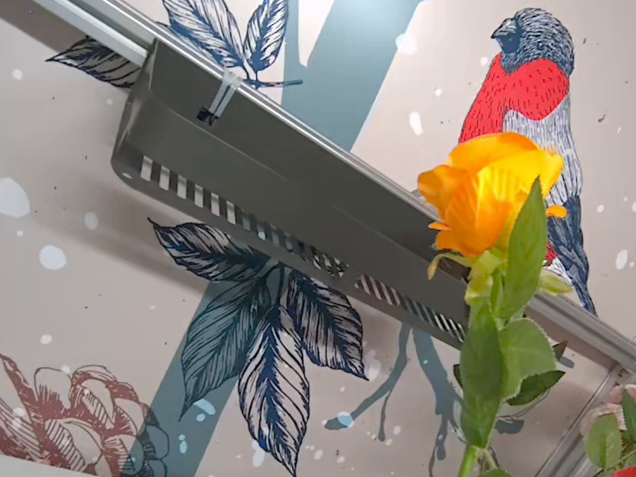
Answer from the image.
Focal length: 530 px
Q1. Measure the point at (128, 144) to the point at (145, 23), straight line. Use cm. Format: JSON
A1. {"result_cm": 12.4}

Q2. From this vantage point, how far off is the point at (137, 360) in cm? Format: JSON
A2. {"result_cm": 57.8}

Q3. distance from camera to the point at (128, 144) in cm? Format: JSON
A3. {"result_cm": 37.9}

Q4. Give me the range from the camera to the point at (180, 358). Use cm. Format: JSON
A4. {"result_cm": 59.5}

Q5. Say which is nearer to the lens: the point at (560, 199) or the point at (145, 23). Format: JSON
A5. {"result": "point at (145, 23)"}

